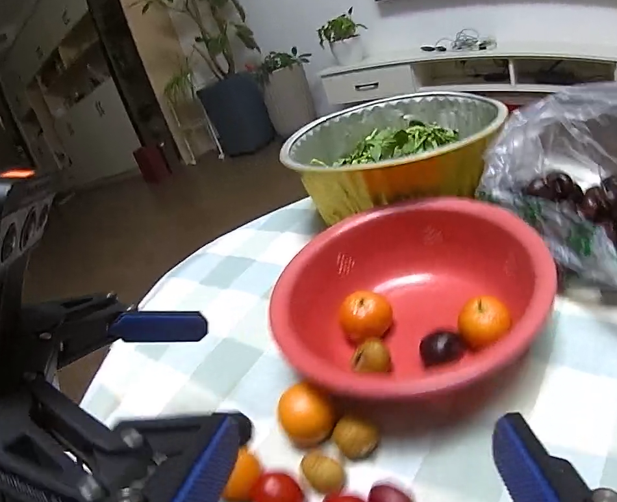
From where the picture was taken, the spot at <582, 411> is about 18.5 cm away.
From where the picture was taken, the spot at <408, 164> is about 31.9 cm away.
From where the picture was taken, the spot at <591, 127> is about 28.6 cm away.
